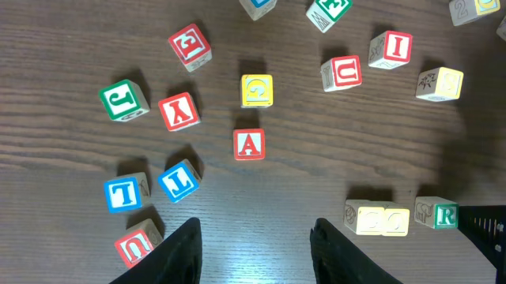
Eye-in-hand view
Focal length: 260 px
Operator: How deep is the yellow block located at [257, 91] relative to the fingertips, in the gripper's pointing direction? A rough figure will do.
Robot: 18cm more.
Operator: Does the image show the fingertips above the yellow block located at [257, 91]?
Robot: No.
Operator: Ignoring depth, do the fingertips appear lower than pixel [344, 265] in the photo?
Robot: No.
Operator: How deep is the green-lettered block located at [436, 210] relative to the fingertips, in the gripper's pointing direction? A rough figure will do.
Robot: 15cm more.
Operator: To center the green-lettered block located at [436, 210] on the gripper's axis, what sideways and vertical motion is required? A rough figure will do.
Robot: Move 20cm right and 12cm down.
